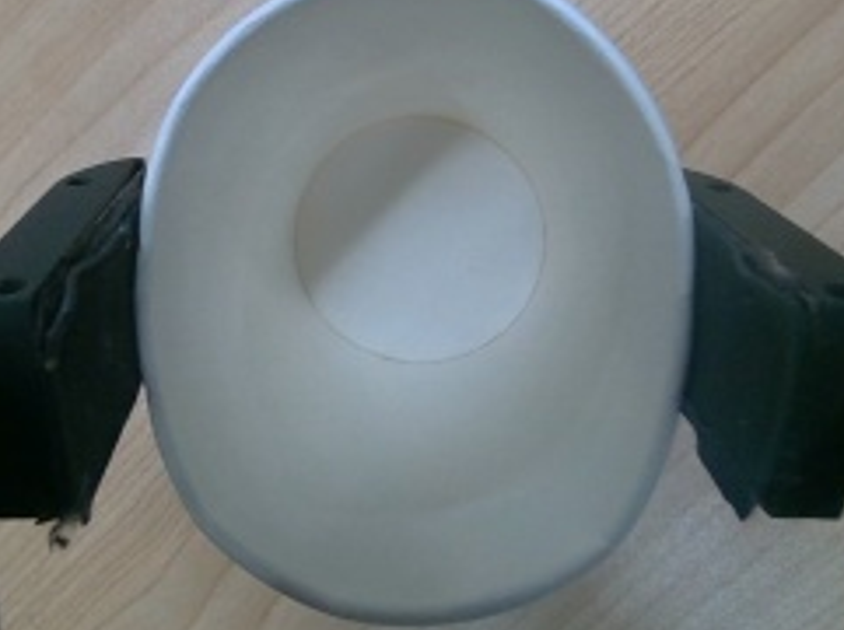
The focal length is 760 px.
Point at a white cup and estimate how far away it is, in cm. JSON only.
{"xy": [418, 267], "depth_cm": 12.5}
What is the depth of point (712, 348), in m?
0.08
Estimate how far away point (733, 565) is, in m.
0.16
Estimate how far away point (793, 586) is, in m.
0.16
